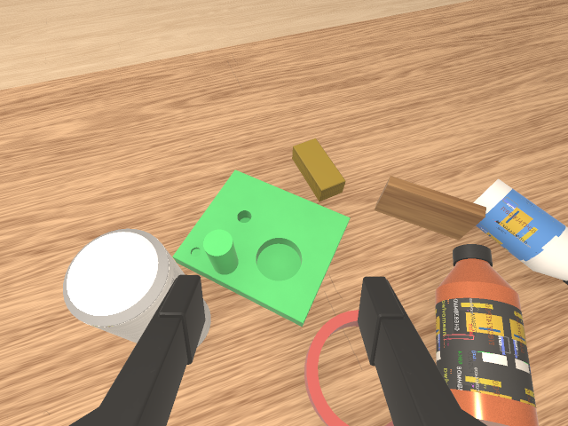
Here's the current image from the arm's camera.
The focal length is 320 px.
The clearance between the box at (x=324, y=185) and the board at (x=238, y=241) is 1.3 centimeters.
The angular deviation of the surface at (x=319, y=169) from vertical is 90 deg.
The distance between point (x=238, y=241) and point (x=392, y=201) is 15.7 centimeters.
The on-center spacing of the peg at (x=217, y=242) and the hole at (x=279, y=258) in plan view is 4.9 centimeters.
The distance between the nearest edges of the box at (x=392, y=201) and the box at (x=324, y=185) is 3.8 centimeters.
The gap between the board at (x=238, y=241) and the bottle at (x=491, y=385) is 9.1 centimeters.
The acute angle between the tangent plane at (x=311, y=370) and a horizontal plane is 1 deg.
